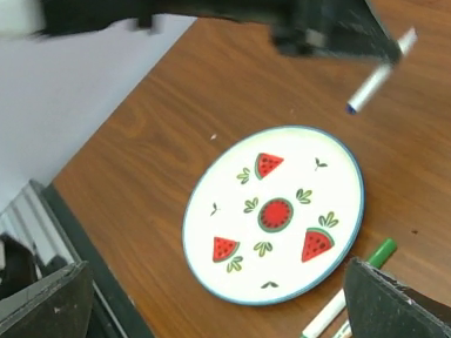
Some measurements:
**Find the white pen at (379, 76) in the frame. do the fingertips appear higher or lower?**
lower

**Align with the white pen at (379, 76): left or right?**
right

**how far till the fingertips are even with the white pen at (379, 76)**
~26.9 centimetres

